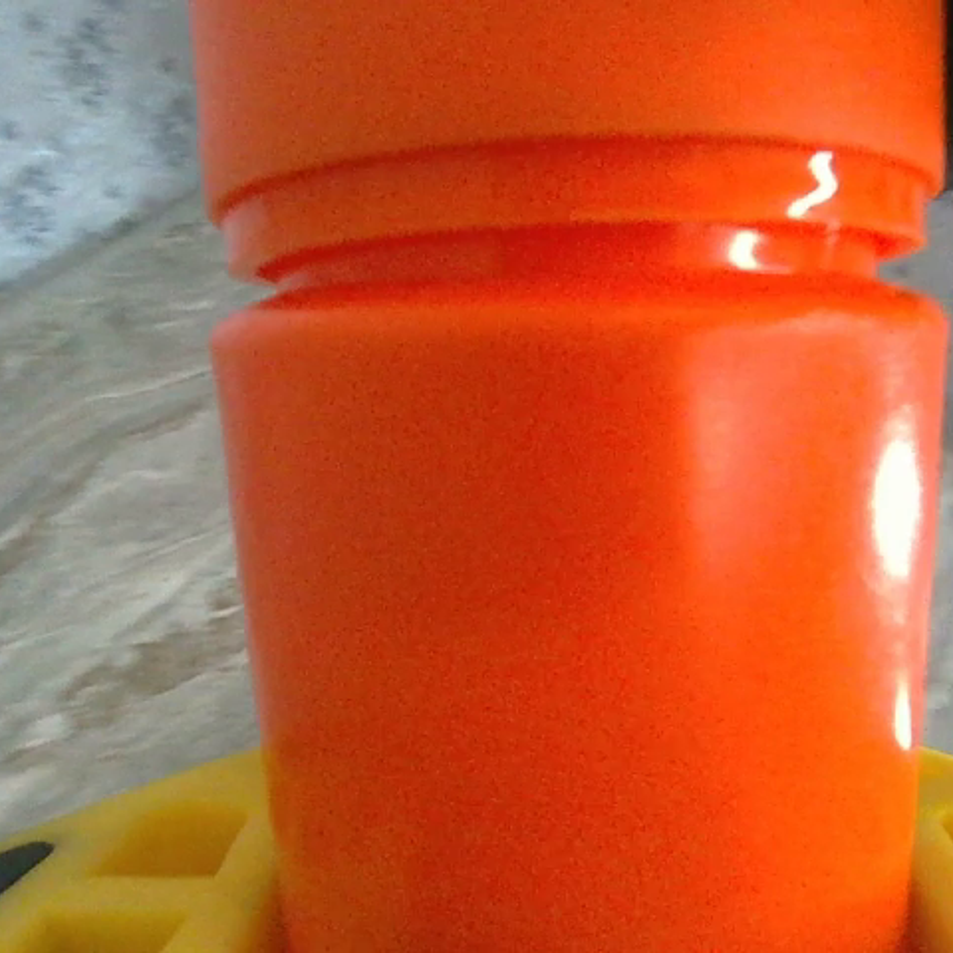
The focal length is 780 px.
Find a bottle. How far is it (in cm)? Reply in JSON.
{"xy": [578, 596], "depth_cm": 4.7}
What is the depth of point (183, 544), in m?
0.387
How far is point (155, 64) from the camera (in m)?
0.478
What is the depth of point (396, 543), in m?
0.048
